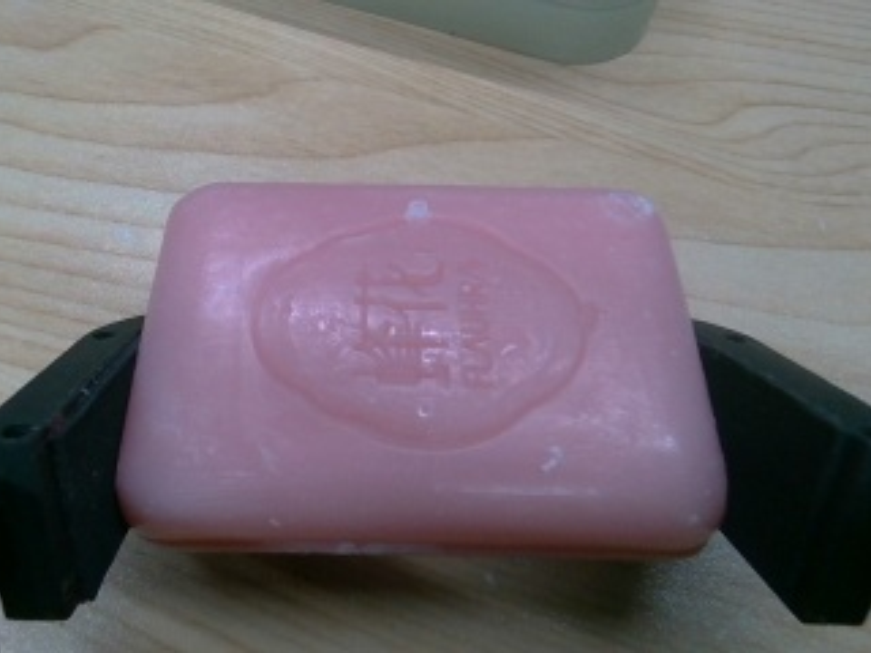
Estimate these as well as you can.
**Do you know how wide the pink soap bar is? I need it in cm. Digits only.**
4.6

